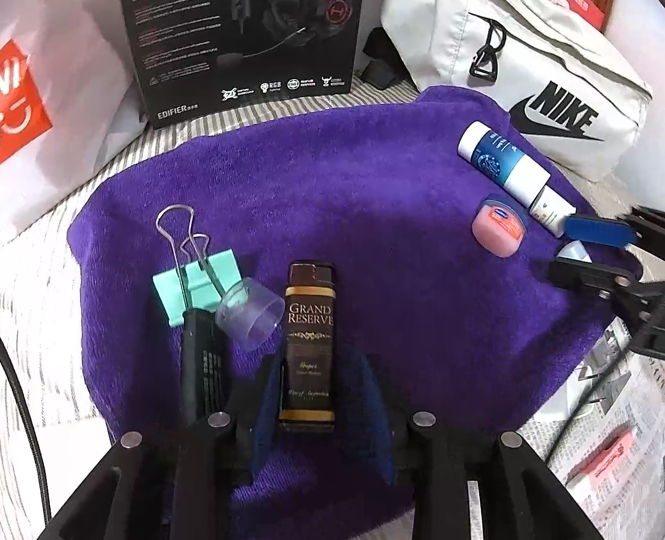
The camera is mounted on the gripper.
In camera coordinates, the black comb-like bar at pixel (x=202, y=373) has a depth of 10.2 centimetres.
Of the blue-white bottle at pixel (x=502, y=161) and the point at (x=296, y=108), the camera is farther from the point at (x=296, y=108).
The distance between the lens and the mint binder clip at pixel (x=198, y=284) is 12.4 centimetres.
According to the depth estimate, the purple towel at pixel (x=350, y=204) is 17.9 centimetres from the camera.
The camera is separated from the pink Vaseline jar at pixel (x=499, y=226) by 15.7 centimetres.
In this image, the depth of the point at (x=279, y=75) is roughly 23.7 centimetres.
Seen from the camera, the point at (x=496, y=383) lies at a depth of 12.6 centimetres.
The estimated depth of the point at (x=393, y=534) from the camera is 8.9 centimetres.
